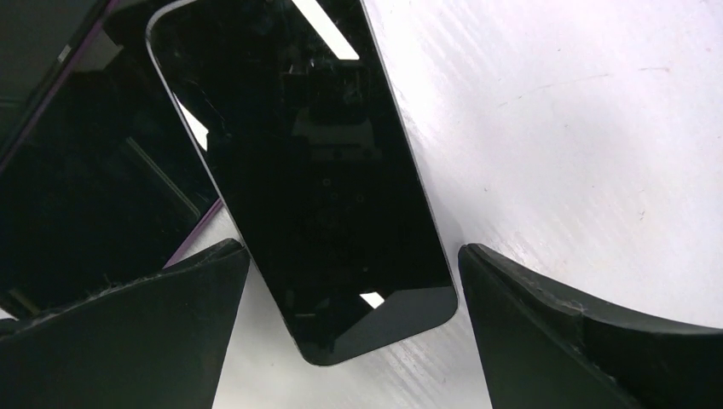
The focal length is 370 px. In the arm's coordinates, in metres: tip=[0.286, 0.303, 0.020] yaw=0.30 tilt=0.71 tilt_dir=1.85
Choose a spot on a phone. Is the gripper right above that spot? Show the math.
Phone: pixel (269, 66)
Going straight down, the gripper lands at: (352, 247)
Gap right in the picture: about -0.029 m
Gap up in the picture: about 0.069 m
Picture right, in the arm's axes = (cos(yaw), sin(yaw)) = (cos(0.30), sin(0.30)) = (0.955, 0.296)
Picture up, in the arm's axes = (-sin(yaw), cos(yaw)) = (-0.296, 0.955)
Move = gap right * picture right + gap up * picture up = -0.029 * (0.955, 0.296) + 0.069 * (-0.296, 0.955) = (-0.048, 0.057) m
Goal = tip + move = (0.286, 0.303) + (-0.048, 0.057) = (0.238, 0.360) m
Length of the move = sqrt((-0.048)^2 + 0.057^2) = 0.075 m
Lined up (within 0.02 m)? 0.075 >= 0.02, so no
